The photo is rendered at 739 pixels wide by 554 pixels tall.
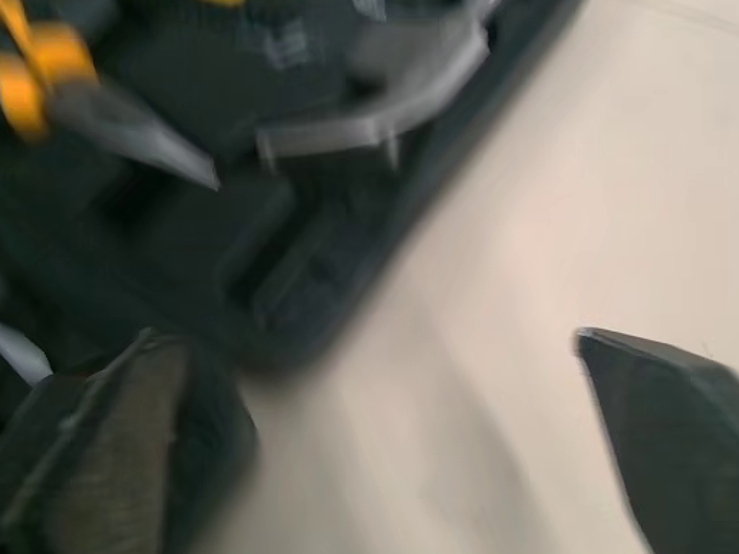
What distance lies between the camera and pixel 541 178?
0.633 feet

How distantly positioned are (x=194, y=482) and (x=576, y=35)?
0.21 metres

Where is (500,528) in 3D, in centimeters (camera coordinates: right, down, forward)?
(3.3, 6.4, 14.3)

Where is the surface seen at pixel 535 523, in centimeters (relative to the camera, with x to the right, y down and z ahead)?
(4.2, 6.2, 14.2)

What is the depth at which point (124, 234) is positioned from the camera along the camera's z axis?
0.17m

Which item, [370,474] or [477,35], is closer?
[370,474]

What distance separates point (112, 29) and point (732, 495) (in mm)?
231

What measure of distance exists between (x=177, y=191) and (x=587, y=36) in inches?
6.42

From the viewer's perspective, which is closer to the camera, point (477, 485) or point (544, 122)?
point (477, 485)

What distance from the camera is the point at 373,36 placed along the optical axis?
19.7 cm

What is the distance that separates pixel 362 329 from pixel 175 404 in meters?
0.08

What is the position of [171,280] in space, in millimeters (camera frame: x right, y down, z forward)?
(-56, 1, 159)

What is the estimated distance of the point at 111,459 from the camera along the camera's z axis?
0.214ft

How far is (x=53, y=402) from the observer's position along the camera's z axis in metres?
0.07

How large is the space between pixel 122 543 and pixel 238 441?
0.07m

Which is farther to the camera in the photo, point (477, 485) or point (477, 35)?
point (477, 35)

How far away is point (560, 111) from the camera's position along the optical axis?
0.20 m

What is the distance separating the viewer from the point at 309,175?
176mm

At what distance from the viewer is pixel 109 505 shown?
0.06 metres

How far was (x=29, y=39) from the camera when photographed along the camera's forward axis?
201mm

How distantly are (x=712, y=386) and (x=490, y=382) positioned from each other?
9.3cm
